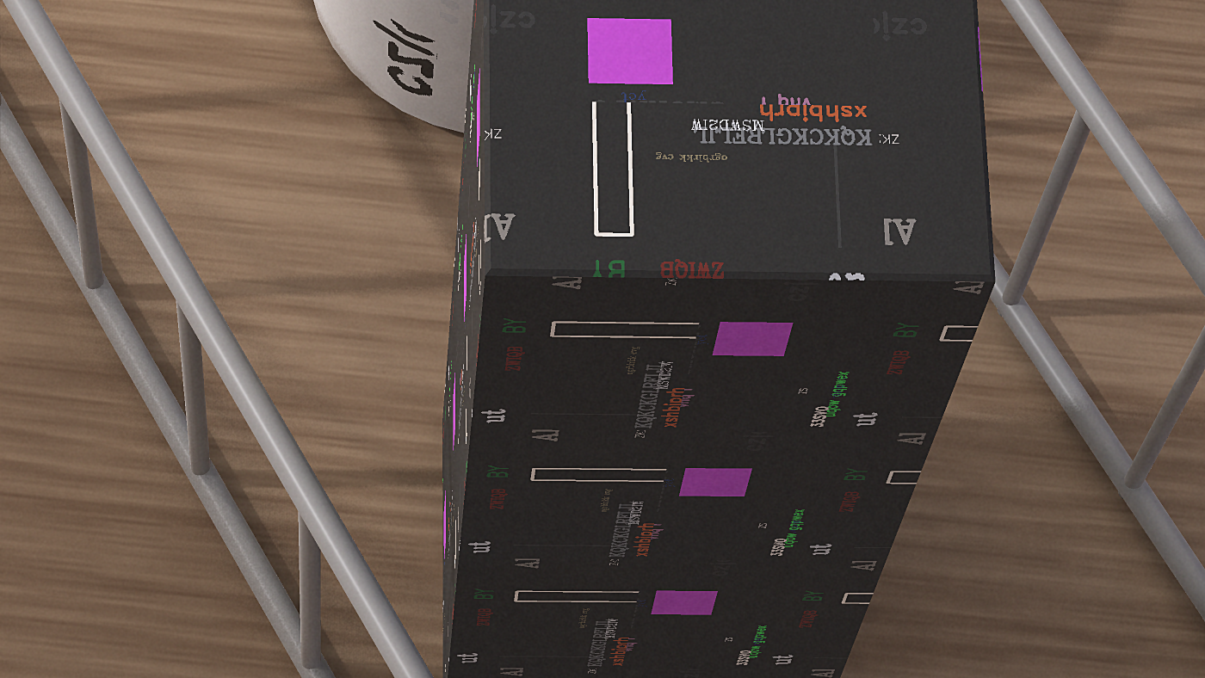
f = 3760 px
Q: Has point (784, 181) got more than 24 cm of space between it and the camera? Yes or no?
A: yes
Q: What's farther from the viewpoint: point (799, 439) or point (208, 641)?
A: point (208, 641)
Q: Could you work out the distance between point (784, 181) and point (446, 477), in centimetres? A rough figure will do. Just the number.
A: 19
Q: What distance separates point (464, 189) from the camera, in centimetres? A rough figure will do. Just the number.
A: 64
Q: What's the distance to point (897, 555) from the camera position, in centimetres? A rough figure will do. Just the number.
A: 75
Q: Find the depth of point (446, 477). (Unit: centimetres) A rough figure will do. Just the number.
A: 73
